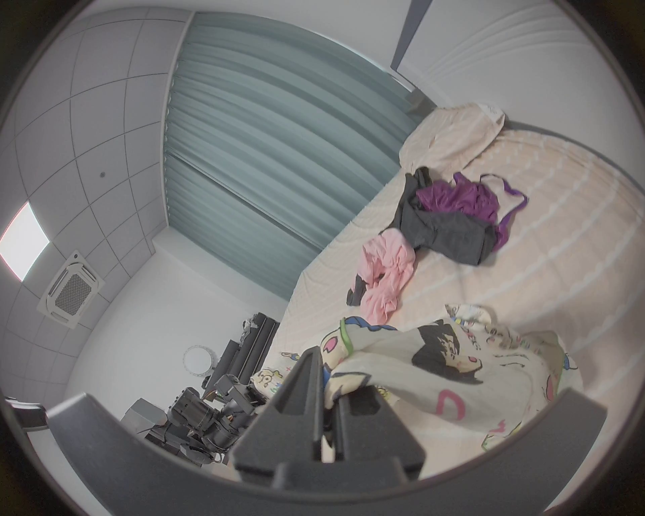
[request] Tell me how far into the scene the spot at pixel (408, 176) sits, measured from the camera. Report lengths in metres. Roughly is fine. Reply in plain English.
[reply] Measured from the camera, the spot at pixel (408, 176) is 0.53 metres away.
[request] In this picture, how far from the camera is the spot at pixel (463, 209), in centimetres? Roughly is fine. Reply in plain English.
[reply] From the lens, the spot at pixel (463, 209) is about 34 centimetres away.
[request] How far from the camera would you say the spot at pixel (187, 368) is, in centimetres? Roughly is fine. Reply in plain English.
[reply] From the lens, the spot at pixel (187, 368) is about 205 centimetres away.
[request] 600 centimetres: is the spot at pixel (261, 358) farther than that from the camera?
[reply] no
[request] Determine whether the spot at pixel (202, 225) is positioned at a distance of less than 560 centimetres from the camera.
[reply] yes
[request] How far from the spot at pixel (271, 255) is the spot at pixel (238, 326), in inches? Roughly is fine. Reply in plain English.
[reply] The distance of the spot at pixel (238, 326) from the spot at pixel (271, 255) is about 60 inches.
